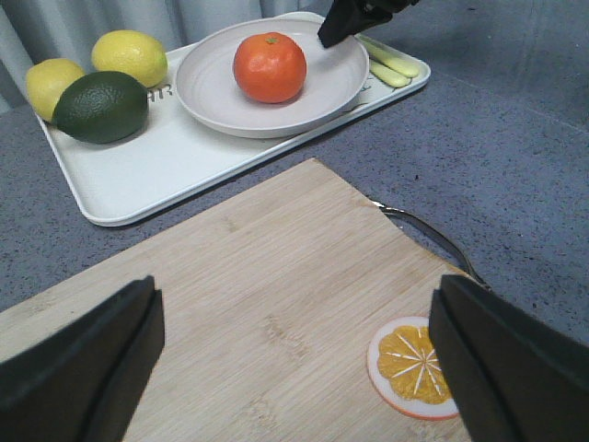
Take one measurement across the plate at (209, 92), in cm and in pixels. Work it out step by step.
Real span: about 19.9 cm
Opposite edges: (176, 78), (366, 78)
Span in the image = 366 - 176 = 190 px
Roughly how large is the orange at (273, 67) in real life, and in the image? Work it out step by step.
Real span: about 7.2 cm
Opposite edges: (233, 67), (306, 67)
Span in the image = 306 - 233 = 73 px
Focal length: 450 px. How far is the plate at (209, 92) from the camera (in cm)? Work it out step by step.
Distance from the camera = focal length * real span / span in the image = 450 * 19.9 / 190 = 47.1 cm
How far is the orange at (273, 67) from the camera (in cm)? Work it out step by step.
Distance from the camera = focal length * real span / span in the image = 450 * 7.2 / 73 = 44.4 cm
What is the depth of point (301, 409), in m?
0.233
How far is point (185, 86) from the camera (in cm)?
49.1
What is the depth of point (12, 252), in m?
0.349
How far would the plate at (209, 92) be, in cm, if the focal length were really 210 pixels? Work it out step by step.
Distance from the camera = focal length * real span / span in the image = 210 * 19.9 / 190 = 22.0 cm
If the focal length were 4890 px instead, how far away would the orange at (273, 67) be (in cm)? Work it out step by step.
Distance from the camera = focal length * real span / span in the image = 4890 * 7.2 / 73 = 482.3 cm
